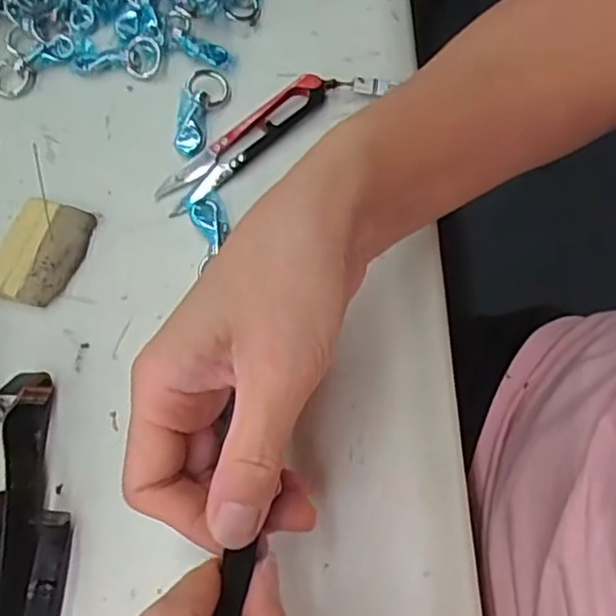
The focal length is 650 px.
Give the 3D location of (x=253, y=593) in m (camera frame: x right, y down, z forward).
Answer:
(-0.017, 0.091, 0.206)

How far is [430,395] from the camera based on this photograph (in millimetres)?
287

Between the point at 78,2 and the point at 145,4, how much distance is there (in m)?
0.04

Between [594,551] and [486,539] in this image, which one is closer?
[594,551]

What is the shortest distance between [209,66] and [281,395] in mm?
226

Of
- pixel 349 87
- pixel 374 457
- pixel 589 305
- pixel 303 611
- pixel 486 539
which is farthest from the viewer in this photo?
pixel 589 305

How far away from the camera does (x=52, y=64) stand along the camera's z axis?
366mm

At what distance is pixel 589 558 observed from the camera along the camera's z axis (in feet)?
1.00

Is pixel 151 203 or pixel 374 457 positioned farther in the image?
pixel 151 203

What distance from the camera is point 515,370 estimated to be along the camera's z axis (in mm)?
437

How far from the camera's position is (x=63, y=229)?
0.32 m

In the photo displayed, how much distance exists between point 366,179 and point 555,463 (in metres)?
0.21

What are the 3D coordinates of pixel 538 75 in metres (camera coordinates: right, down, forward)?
(0.095, -0.096, 0.267)

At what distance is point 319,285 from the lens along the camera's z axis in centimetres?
20.9

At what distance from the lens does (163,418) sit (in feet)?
0.71

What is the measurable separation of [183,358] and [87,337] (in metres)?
0.11

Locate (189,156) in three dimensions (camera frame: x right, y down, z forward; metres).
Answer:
(-0.062, -0.079, 0.339)

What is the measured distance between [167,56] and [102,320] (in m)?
0.16

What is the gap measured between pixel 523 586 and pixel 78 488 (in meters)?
0.23

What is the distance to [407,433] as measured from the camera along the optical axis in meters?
0.28

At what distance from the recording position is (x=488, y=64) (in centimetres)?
27.0

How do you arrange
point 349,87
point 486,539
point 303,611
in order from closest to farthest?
point 303,611, point 349,87, point 486,539

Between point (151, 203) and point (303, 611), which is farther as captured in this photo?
point (151, 203)
